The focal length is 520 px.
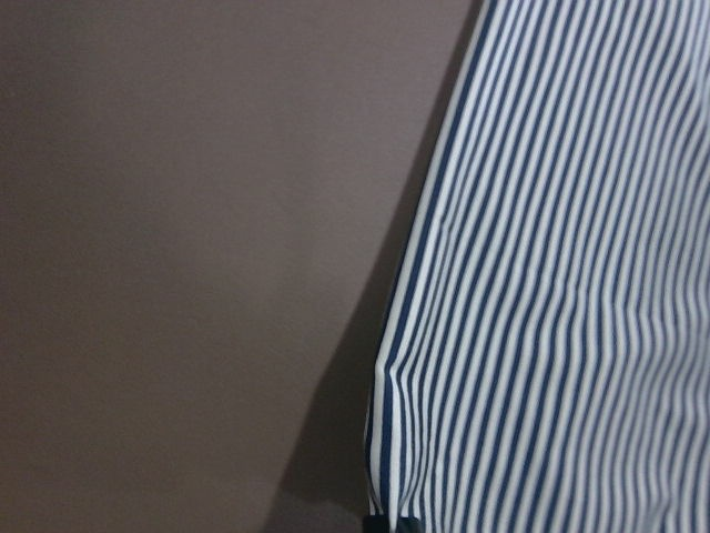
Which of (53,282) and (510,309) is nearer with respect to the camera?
(53,282)

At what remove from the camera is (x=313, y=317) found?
17.4cm

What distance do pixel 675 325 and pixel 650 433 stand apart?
4.7cm

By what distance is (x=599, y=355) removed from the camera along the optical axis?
0.20m

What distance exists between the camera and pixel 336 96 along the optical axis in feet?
0.59

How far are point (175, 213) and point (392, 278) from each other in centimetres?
7.6

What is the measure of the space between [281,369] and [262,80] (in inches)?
3.80

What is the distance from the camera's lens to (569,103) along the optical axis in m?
0.22

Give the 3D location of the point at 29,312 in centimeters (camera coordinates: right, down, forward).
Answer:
(-9.6, 1.3, 15.1)

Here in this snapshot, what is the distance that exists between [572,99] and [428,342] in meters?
0.12

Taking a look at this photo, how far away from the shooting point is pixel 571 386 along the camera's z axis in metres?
0.20

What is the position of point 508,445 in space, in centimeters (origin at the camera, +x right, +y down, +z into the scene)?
(5.7, 6.6, 19.2)

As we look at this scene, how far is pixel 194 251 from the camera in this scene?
165 millimetres

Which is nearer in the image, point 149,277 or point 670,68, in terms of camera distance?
point 149,277

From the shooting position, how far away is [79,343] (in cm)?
15.5

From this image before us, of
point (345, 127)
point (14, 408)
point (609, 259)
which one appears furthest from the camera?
point (609, 259)

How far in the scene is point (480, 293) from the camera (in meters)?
0.20

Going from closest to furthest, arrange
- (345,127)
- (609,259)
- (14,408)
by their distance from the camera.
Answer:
(14,408), (345,127), (609,259)

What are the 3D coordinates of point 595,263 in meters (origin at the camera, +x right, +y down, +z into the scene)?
(0.100, -0.002, 0.215)

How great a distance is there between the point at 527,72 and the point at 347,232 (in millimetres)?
104

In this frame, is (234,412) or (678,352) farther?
(678,352)

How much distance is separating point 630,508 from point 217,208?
19.8 centimetres

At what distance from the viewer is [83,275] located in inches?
6.15
